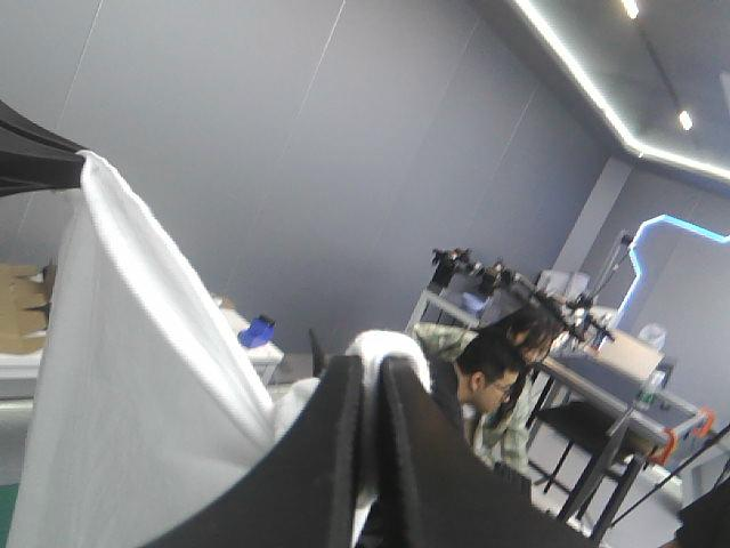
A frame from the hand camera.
Tell me the distance between point (173, 114) and point (485, 419).
A) 11.0 ft
B) 5.8 ft
C) 20.9 ft
B) 5.8 ft
How far is point (219, 283) located from point (10, 24)?
A) 2.6 ft
B) 17.0 ft
C) 9.1 ft
D) 4.9 ft
D) 4.9 ft
Depth reading at point (293, 279)?
A) 11.0 ft
B) 6.5 ft
A) 11.0 ft
Give the depth of point (10, 24) relative to the camera.
A) 3.5 ft
B) 6.3 ft
B) 6.3 ft
Point (219, 283) is it farther from camera than point (173, 114)?
A) No
B) Yes
B) Yes
need distance point (159, 53) to point (226, 236)
A) 2.0 ft
B) 3.1 ft
B) 3.1 ft
Please report the distance between the lens and point (485, 419).
A) 1.9 ft
B) 3.6 ft
C) 6.6 ft
D) 12.2 ft
C) 6.6 ft
What is the depth separation between point (159, 53) and point (226, 236), the farther of the two?
A) 2.0 ft
B) 1.2 ft
A) 2.0 ft
